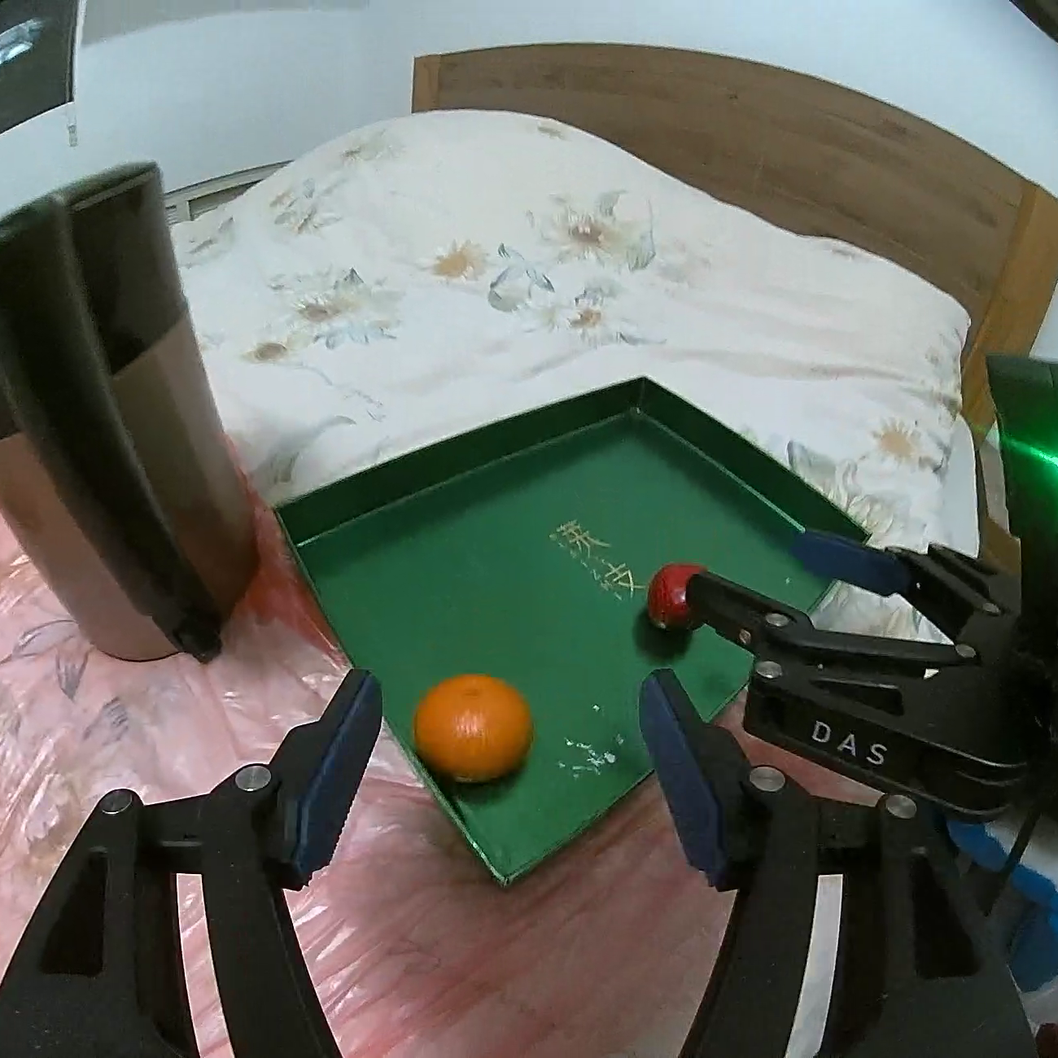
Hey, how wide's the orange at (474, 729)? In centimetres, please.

4.4 cm

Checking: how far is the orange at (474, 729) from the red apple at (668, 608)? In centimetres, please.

11.2 cm

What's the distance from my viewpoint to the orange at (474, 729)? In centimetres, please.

17.0 cm

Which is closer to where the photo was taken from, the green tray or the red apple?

The red apple

